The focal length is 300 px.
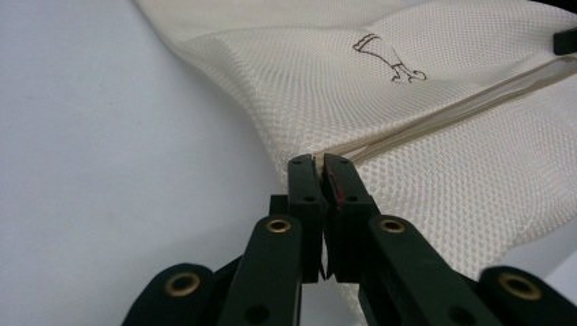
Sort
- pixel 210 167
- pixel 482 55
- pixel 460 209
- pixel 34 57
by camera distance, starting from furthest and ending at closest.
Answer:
pixel 482 55 → pixel 34 57 → pixel 210 167 → pixel 460 209

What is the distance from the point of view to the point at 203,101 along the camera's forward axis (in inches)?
9.78

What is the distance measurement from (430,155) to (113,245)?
19.2cm

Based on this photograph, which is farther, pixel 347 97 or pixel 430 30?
pixel 430 30

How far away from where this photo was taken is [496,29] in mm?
314

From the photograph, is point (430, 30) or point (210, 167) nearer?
point (210, 167)

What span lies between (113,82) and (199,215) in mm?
151

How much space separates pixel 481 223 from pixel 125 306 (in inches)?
7.66

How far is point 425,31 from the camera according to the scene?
1.037ft

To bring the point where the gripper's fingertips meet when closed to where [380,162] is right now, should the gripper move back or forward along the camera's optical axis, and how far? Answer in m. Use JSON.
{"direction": "forward", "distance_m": 0.054}

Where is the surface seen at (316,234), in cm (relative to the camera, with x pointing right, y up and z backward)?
(0.8, -1.9, -8.1)

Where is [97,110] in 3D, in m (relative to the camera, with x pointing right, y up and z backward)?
(-0.144, 0.040, -0.221)

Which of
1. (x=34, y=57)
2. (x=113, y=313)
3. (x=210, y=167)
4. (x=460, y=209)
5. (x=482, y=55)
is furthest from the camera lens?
(x=482, y=55)

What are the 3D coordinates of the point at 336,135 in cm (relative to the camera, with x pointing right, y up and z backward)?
(2.8, 1.6, -17.2)

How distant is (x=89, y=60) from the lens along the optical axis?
258 mm

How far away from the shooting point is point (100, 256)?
15.4 cm

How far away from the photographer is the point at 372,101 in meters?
0.222

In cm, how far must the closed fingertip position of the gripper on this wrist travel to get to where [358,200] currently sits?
3.5

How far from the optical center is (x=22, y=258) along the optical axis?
14.8 cm

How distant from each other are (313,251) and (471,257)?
119 millimetres

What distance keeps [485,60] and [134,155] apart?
34.9cm

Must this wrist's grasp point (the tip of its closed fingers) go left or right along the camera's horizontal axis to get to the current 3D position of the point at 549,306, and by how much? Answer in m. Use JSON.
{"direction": "right", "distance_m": 0.036}

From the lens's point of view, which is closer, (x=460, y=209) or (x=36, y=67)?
(x=460, y=209)

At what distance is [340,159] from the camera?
0.112m

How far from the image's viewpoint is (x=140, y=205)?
0.177 m

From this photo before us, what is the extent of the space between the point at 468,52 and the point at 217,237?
31.8cm

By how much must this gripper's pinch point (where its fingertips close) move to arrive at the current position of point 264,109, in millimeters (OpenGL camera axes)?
(-24, 40, -64)
